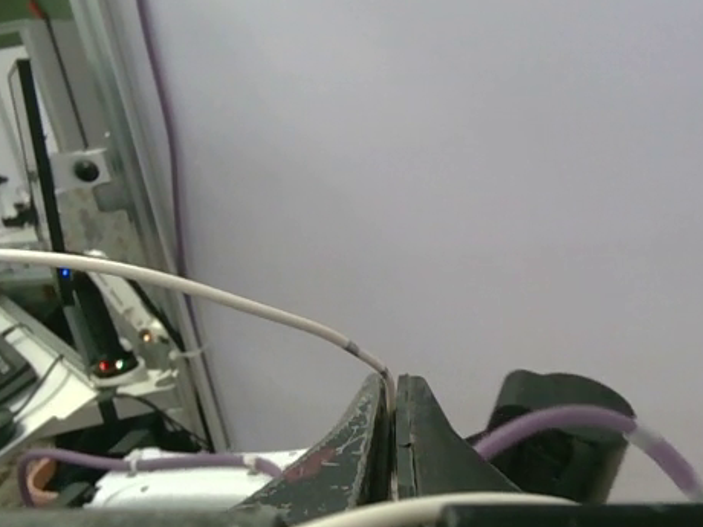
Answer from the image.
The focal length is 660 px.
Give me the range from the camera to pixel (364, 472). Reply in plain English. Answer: Close to 8.8 centimeters.
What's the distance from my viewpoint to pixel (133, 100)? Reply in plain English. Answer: 69.8 centimeters, roughly.
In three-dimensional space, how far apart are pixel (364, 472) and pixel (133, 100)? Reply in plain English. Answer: Straight line: 67.7 centimeters.
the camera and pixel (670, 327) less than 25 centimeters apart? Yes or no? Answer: no
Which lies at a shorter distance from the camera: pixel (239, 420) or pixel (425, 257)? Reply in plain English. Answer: Pixel (425, 257) is nearer the lens.
